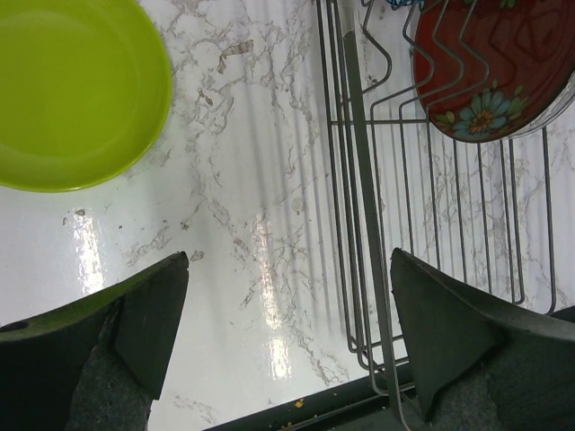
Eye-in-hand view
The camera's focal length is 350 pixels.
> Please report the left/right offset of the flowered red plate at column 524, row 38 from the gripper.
Close to 0.16 metres right.
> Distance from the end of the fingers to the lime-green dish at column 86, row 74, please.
0.20 metres in a straight line.
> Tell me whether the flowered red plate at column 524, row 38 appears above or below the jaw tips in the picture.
In the picture, the flowered red plate at column 524, row 38 is above the jaw tips.
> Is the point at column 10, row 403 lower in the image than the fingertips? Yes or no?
Yes.
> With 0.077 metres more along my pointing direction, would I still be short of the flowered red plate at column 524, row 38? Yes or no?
Yes.
